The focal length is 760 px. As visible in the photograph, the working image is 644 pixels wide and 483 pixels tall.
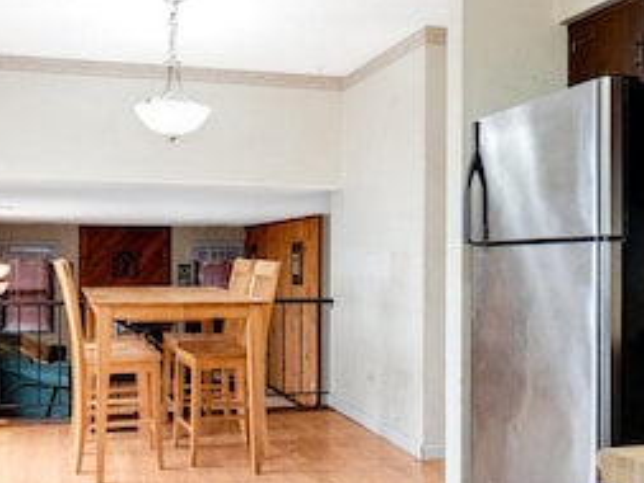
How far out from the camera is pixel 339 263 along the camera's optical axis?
5.29m

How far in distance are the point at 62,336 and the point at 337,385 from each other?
4554mm

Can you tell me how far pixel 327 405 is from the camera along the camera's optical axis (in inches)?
211

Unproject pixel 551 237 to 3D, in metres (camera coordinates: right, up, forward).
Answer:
(0.73, 0.01, 2.56)

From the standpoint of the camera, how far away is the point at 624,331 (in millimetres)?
2363

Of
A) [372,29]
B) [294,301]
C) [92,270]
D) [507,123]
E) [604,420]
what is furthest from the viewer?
[92,270]

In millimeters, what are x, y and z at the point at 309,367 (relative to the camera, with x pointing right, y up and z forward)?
(-117, -928, 5569)

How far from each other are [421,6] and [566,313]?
201 cm

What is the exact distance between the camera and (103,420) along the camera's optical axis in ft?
11.4

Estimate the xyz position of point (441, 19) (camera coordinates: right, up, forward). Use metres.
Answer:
(0.61, 1.18, 4.10)

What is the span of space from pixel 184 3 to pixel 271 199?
82.9 inches

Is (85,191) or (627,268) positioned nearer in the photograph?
(627,268)

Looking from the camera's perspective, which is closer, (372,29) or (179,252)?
(372,29)

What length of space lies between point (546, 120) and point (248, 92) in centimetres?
275

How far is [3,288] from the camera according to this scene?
8.23 m

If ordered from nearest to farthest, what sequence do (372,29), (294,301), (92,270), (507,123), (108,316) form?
(507,123)
(108,316)
(372,29)
(294,301)
(92,270)

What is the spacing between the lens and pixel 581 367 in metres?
2.43

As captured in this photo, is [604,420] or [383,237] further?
[383,237]

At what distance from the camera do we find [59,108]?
455cm

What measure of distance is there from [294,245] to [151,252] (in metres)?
2.98

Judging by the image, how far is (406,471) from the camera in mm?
3850

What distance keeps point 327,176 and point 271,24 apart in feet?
4.41

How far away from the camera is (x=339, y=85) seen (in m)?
5.19
